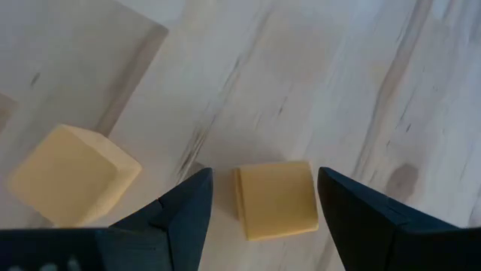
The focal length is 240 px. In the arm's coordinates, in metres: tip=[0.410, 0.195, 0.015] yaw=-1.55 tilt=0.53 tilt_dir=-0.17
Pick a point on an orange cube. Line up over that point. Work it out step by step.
Orange cube: at (276, 197)
Where the gripper would land: (268, 178)
Error right in the image: about 0.002 m
Error up in the image: about -0.008 m
Image right, in the arm's axes = (cos(yaw), sin(yaw)) = (cos(-1.55), sin(-1.55)) = (0.021, -1.000)
Image up, in the arm's axes = (-sin(yaw), cos(yaw)) = (1.000, 0.021)
Move = error right * image right + error up * image up = 0.002 * (0.021, -1.000) + (-0.008) * (1.000, 0.021) = (-0.008, -0.002) m
New position = tip + move = (0.410, 0.195) + (-0.008, -0.002) = (0.402, 0.193) m
Length of the move = sqrt((-0.008)^2 + (-0.002)^2) = 0.008 m
Lined up before moving (within 0.02 m)? 0.008 < 0.02, so yes
